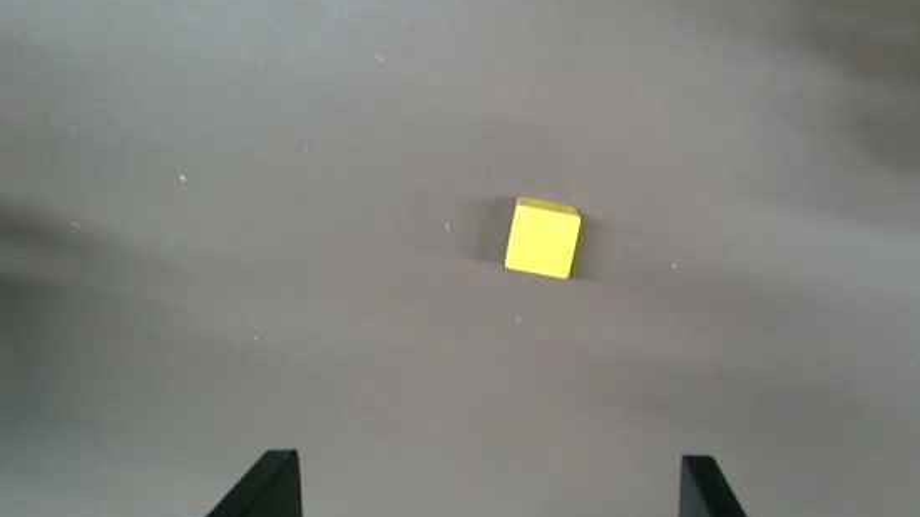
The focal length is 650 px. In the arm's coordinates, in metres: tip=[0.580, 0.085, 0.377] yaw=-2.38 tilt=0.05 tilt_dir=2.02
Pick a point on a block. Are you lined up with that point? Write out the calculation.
Block: at (542, 236)
Spot straight below the gripper: (527, 244)
Error right in the image ≈ 0.013 m
Error up in the image ≈ 0.006 m
Image right, in the arm's axes = (cos(yaw), sin(yaw)) = (cos(-2.38), sin(-2.38)) = (-0.724, -0.690)
Image up, in the arm's axes = (-sin(yaw), cos(yaw)) = (0.690, -0.724)
Move = error right × image right + error up × image up = 0.013 × (-0.724, -0.690) + 0.006 × (0.690, -0.724) = (-0.005, -0.013) m
Target = tip + move = (0.580, 0.085) + (-0.005, -0.013) = (0.575, 0.072) m
Distance to move = √((-0.005)² + (-0.013)²) = 0.014 m
Lined up (within 0.02 m)? 0.014 < 0.02, so yes
